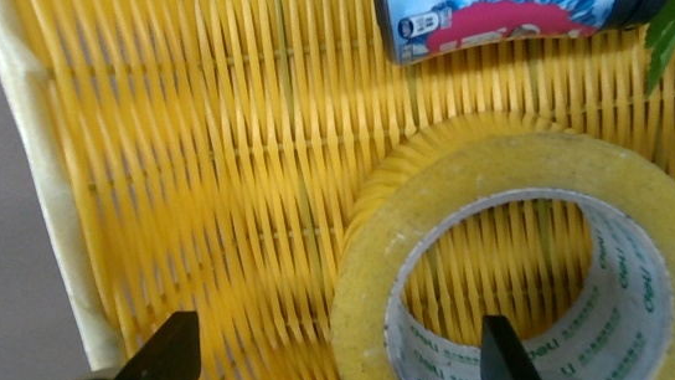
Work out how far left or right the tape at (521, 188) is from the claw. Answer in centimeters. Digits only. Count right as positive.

4.8

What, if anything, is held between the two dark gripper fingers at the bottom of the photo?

Nothing

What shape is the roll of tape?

The roll of tape is ring-shaped, with a round hole through the middle.

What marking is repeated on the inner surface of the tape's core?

Green printed lettering

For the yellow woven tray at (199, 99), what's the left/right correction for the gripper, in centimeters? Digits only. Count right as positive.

-5.0

